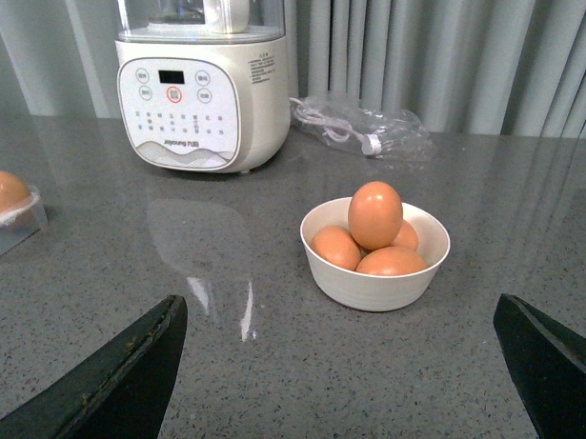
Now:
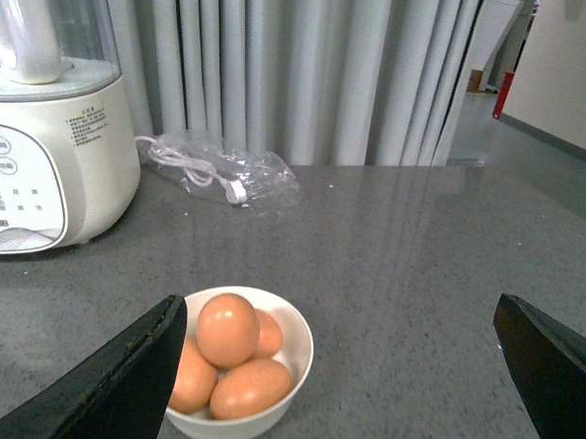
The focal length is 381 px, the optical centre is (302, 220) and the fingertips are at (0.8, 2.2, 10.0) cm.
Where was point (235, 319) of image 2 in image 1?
[385, 202]
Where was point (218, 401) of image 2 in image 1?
[363, 267]
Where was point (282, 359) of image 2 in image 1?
[418, 255]
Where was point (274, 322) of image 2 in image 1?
[412, 228]
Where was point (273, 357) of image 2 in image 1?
[411, 250]
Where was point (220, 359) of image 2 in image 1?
[367, 238]
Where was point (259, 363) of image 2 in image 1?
[399, 248]
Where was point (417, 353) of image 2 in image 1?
[554, 282]
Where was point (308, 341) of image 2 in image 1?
[444, 242]
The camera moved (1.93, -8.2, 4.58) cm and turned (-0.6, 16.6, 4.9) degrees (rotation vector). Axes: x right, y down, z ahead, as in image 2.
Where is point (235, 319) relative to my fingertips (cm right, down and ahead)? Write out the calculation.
Same point in image 1: (385, 202)
Lens distortion: small
With the camera's turn undone = (385, 202) rotated by (0.6, -16.6, -4.9) degrees = (271, 196)
Disparity in y = 196 − 319 = -123 px
Pixels from centre = 196 − 220 = -24 px
Depth = (focal length × move down − pixels from centre × move ahead) / disparity = (381 × (-8.2) − (-24) × 4.58) / (-123) = (-3124.2 − (-109.92)) / (-123) = -3014.28 / (-123) = 24.5 cm
Right of the camera = (x − centre x) × depth / focal length = (235 − 302) × 24.5 / 381 = -4.3 cm
Down from the camera = (y − centre y) × depth / focal length = (319 − 220) × 24.5 / 381 = 6.4 cm
Offset = (right, down, depth) − fingertips = (-4.3, 6.4, 24.5) − (0.8, 2.2, 10.0) = (-5.1, 4.2, 14.5) cm
Between the fingers? no
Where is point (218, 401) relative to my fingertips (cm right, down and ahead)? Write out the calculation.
Same point in image 1: (363, 267)
Lens distortion: small
With the camera's turn undone = (363, 267) rotated by (0.6, -16.6, -4.9) degrees = (256, 262)
Disparity in y = 262 − 401 = -139 px
Pixels from centre = 262 − 220 = 42 px
Depth = (focal length × move down − pixels from centre × move ahead) / disparity = (381 × (-8.2) − 42 × 4.58) / (-139) = (-3124.2 − 192.36) / (-139) = -3316.56 / (-139) = 23.9 cm
Right of the camera = (x − centre x) × depth / focal length = (218 − 302) × 23.9 / 381 = -5.3 cm
Down from the camera = (y − centre y) × depth / focal length = (401 − 220) × 23.9 / 381 = 11.4 cm
Offset = (right, down, depth) − fingertips = (-5.3, 11.4, 23.9) − (0.8, 2.2, 10.0) = (-6.1, 9.2, 13.9) cm
Between the fingers? no
